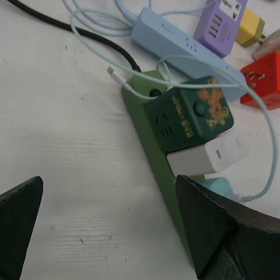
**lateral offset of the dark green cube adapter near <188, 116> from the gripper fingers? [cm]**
right: 7

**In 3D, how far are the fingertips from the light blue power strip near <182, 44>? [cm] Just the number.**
20

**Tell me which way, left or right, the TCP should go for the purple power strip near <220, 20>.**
right

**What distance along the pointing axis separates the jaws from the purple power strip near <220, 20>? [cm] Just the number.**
25

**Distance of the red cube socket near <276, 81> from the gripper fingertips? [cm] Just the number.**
27

